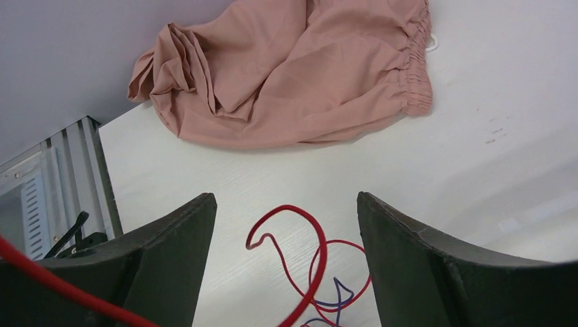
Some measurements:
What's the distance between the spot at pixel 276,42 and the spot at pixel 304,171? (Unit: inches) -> 7.1 in.
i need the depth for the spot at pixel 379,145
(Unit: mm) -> 358 mm.
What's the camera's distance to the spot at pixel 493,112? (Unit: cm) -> 34.5 cm.
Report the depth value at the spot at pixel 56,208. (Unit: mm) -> 422 mm.
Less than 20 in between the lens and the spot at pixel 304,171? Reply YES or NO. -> YES.
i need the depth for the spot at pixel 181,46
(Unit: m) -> 0.422 m.
